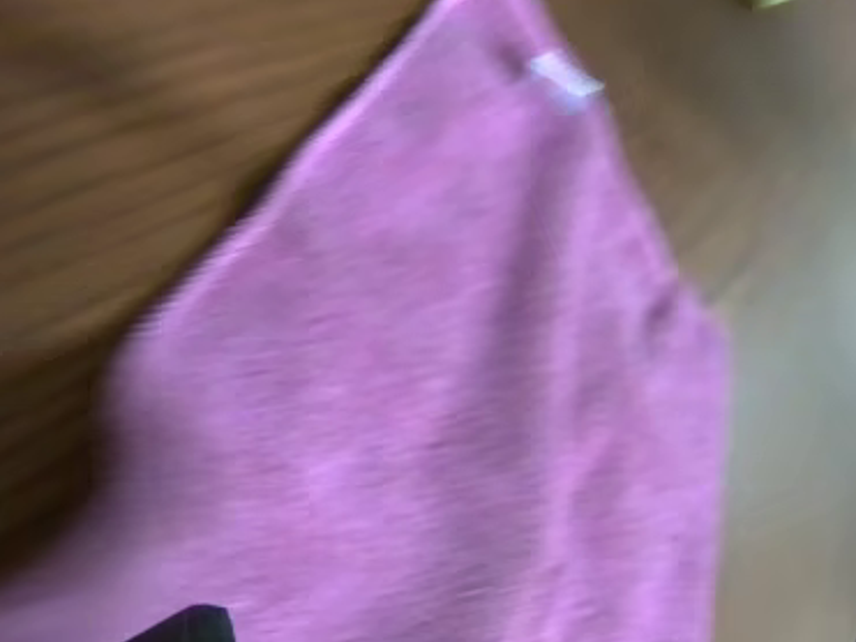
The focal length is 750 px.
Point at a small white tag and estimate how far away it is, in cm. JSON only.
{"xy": [580, 86], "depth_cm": 25.8}
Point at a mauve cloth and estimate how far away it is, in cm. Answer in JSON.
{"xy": [416, 396], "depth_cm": 20.0}
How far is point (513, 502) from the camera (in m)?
0.22
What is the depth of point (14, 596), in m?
0.13
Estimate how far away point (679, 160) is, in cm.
34.3
